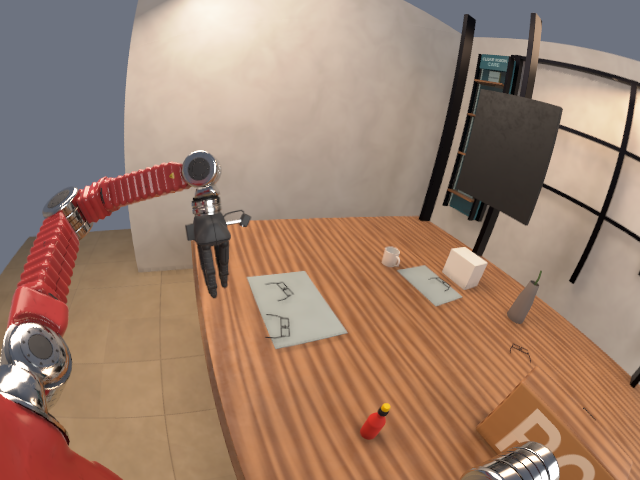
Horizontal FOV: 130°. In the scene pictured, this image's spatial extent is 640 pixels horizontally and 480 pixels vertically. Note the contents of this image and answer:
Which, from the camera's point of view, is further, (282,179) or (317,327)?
(282,179)

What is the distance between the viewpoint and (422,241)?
2.030 meters

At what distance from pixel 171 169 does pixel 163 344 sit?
5.893ft

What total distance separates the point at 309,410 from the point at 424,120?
3200mm

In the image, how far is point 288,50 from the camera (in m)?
2.037

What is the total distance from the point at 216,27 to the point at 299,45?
735 mm

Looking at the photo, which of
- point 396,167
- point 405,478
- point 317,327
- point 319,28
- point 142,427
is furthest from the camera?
point 396,167

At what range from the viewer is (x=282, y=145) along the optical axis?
2461 millimetres

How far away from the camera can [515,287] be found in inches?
63.49

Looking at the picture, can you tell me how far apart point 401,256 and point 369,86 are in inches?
70.83

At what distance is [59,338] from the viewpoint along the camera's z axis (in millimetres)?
241

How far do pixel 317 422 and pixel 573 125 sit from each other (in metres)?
3.066

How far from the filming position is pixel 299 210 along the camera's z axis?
2870 millimetres

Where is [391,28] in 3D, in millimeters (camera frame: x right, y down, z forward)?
(729, -2155, 2250)

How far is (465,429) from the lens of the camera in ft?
2.314

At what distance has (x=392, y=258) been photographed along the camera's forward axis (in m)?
1.575

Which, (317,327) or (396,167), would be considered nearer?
(317,327)

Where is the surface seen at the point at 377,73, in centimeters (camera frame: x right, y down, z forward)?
(57.8, -167.4, 246.1)

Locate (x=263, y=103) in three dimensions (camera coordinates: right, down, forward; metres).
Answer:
(-0.485, -1.171, 2.197)

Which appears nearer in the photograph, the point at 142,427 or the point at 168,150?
the point at 142,427

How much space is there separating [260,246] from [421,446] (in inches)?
50.15

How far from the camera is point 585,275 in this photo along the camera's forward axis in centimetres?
178.1

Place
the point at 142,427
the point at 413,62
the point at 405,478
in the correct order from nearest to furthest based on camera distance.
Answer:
the point at 405,478
the point at 142,427
the point at 413,62
